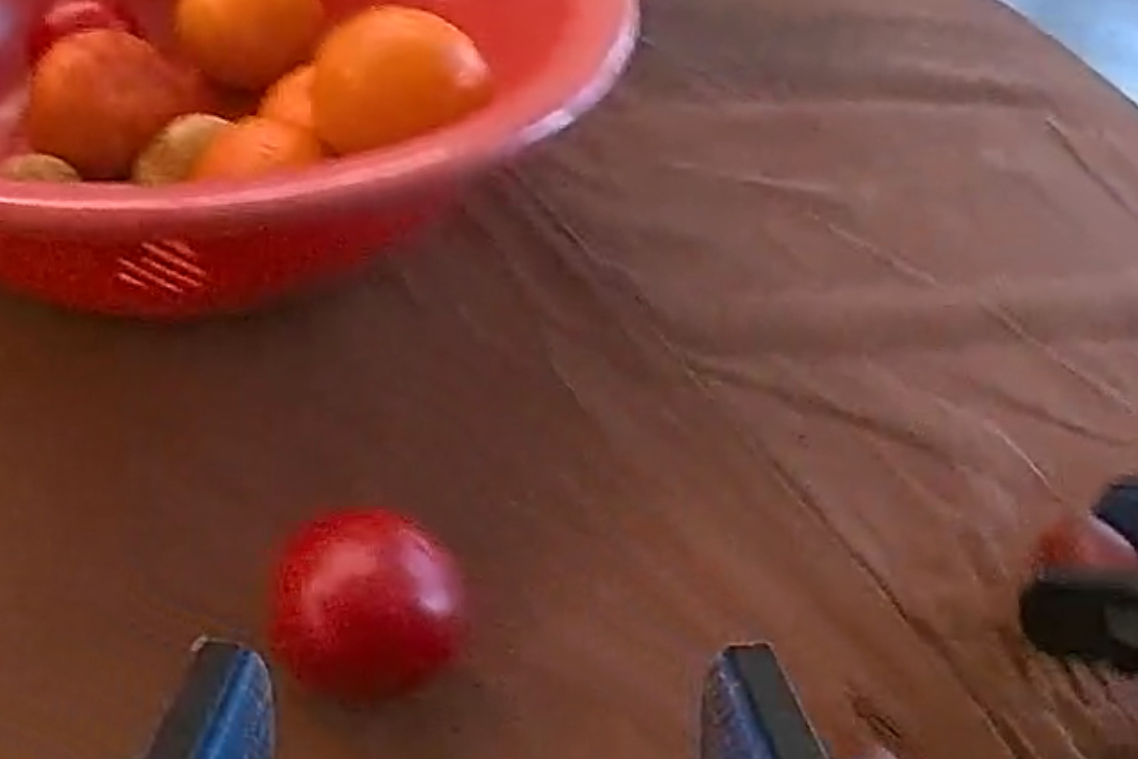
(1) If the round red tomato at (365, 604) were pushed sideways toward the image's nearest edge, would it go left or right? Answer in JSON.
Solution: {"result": "left"}
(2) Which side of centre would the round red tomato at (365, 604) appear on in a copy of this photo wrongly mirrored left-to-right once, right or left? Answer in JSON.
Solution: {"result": "right"}
